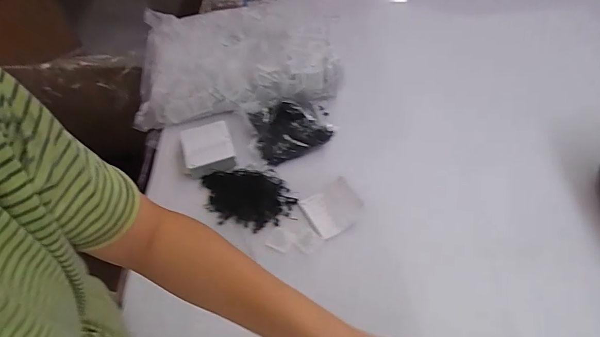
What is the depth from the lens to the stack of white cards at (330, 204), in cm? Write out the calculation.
Opposite edges: (309, 223), (356, 193)
Real size parallel to the image plane: about 9.9 cm
Size in the image = sqrt((356 - 309)^2 + (223 - 193)^2) = 56 px
Focal length: about 400 px
Distance from the camera = focal length * real size / size in the image = 400 * 9.9 / 56 = 70.7 cm
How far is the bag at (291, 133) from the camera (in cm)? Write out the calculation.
Opposite edges: (260, 155), (331, 125)
Real size parallel to the image plane: about 15.6 cm
Size in the image = sqrt((331 - 260)^2 + (155 - 125)^2) = 77 px
Distance from the camera = focal length * real size / size in the image = 400 * 15.6 / 77 = 81.0 cm
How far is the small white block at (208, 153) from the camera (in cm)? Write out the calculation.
Opposite edges: (182, 156), (232, 143)
Real size parallel to the image plane: about 10.2 cm
Size in the image = sqrt((232 - 182)^2 + (156 - 143)^2) = 52 px
Distance from the camera = focal length * real size / size in the image = 400 * 10.2 / 52 = 78.5 cm
